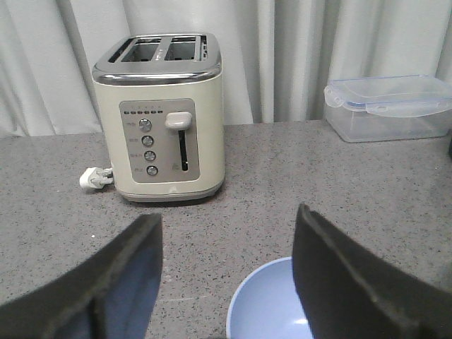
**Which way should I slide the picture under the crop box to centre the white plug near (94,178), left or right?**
right

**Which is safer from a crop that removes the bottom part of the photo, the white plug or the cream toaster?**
the cream toaster

